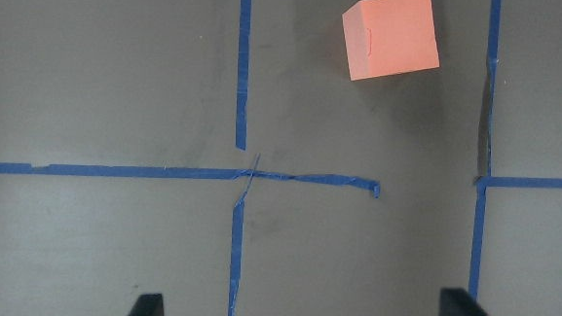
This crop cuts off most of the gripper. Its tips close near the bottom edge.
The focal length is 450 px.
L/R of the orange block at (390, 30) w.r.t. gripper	right
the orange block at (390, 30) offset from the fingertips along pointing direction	9 in
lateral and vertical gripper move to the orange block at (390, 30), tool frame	right by 3 in / up by 5 in
